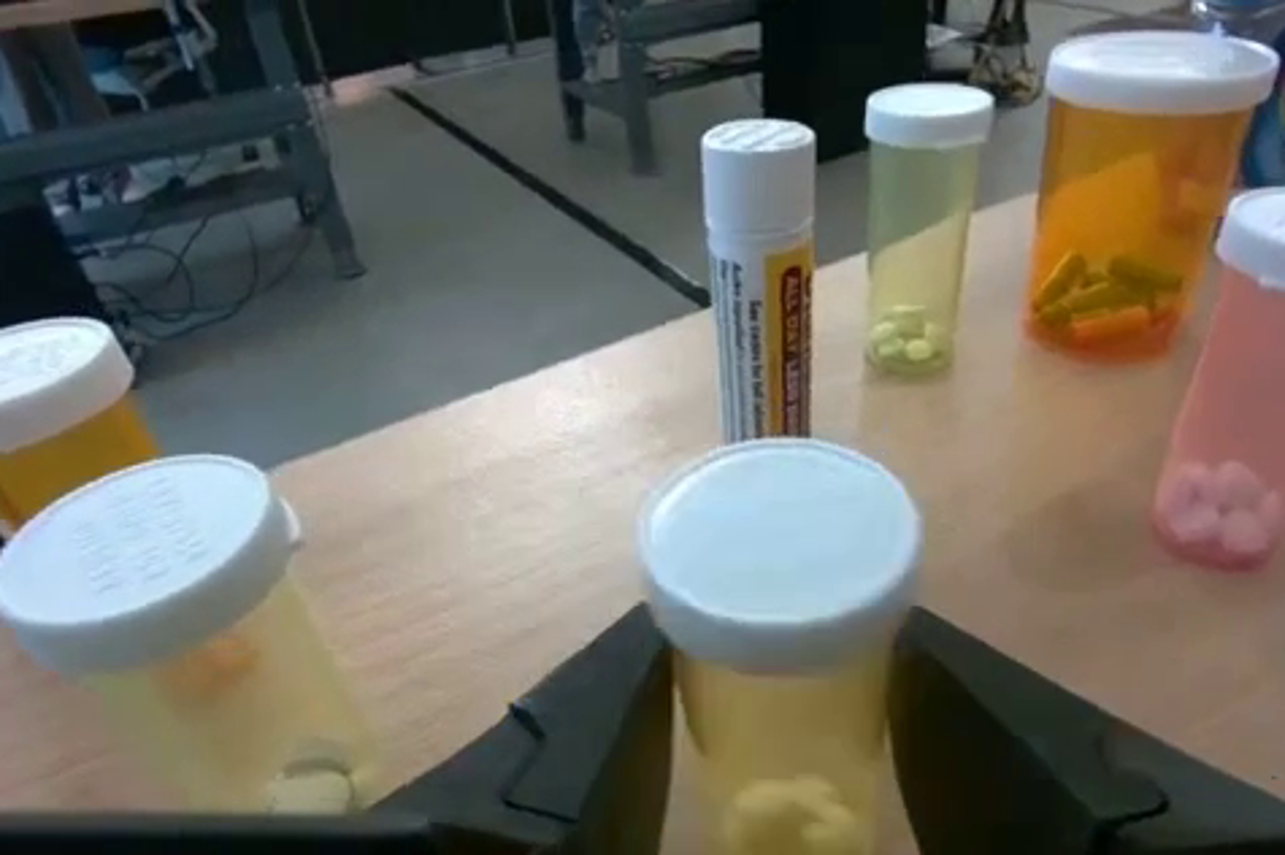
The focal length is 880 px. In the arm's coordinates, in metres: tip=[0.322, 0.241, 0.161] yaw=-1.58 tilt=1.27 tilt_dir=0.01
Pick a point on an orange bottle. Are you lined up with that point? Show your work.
Orange bottle: pixel (1151, 177)
Spot straight below the gripper: (795, 646)
Gap right in the picture: about 0.086 m
Gap up in the picture: about 0.118 m
Picture right, in the arm's axes = (cos(yaw), sin(yaw)) = (cos(-1.58), sin(-1.58)) = (-0.009, -1.000)
Picture up, in the arm's axes = (-sin(yaw), cos(yaw)) = (1.000, -0.009)
Move = gap right * picture right + gap up * picture up = 0.086 * (-0.009, -1.000) + 0.118 * (1.000, -0.009) = (0.117, -0.087) m
Goal = tip + move = (0.322, 0.241) + (0.117, -0.087) = (0.439, 0.154) m
Distance to move = sqrt(0.117^2 + (-0.087)^2) = 0.146 m
Lined up (within 0.02 m)? 0.146 >= 0.02, so no
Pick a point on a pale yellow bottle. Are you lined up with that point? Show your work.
Pale yellow bottle: pixel (775, 675)
Spot straight below the gripper: (795, 646)
Gap right in the picture: about -0.003 m
Gap up in the picture: about -0.021 m
Picture right, in the arm's axes = (cos(yaw), sin(yaw)) = (cos(-1.58), sin(-1.58)) = (-0.009, -1.000)
Picture up, in the arm's axes = (-sin(yaw), cos(yaw)) = (1.000, -0.009)
Move = gap right * picture right + gap up * picture up = -0.003 * (-0.009, -1.000) + (-0.021) * (1.000, -0.009) = (-0.021, 0.003) m
Goal = tip + move = (0.322, 0.241) + (-0.021, 0.003) = (0.301, 0.244) m
Distance to move = sqrt((-0.021)^2 + 0.003^2) = 0.021 m
Lined up (within 0.02 m)? 0.021 >= 0.02, so no
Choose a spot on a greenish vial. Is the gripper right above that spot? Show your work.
Greenish vial: pixel (929, 220)
Spot straight below the gripper: (795, 646)
Gap right in the picture: about 0.039 m
Gap up in the picture: about 0.119 m
Picture right, in the arm's axes = (cos(yaw), sin(yaw)) = (cos(-1.58), sin(-1.58)) = (-0.009, -1.000)
Picture up, in the arm's axes = (-sin(yaw), cos(yaw)) = (1.000, -0.009)
Move = gap right * picture right + gap up * picture up = 0.039 * (-0.009, -1.000) + 0.119 * (1.000, -0.009) = (0.119, -0.040) m
Goal = tip + move = (0.322, 0.241) + (0.119, -0.040) = (0.441, 0.201) m
Distance to move = sqrt(0.119^2 + (-0.040)^2) = 0.126 m
Lined up (within 0.02 m)? 0.126 >= 0.02, so no
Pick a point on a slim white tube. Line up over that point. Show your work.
Slim white tube: pixel (758, 271)
Spot straight below the gripper: (795, 646)
Gap right in the picture: about -0.002 m
Gap up in the picture: about 0.065 m
Picture right, in the arm's axes = (cos(yaw), sin(yaw)) = (cos(-1.58), sin(-1.58)) = (-0.009, -1.000)
Picture up, in the arm's axes = (-sin(yaw), cos(yaw)) = (1.000, -0.009)
Move = gap right * picture right + gap up * picture up = -0.002 * (-0.009, -1.000) + 0.065 * (1.000, -0.009) = (0.065, 0.001) m
Goal = tip + move = (0.322, 0.241) + (0.065, 0.001) = (0.387, 0.242) m
Distance to move = sqrt(0.065^2 + 0.001^2) = 0.065 m
Already lined up (within 0.02 m)? 0.065 >= 0.02, so no
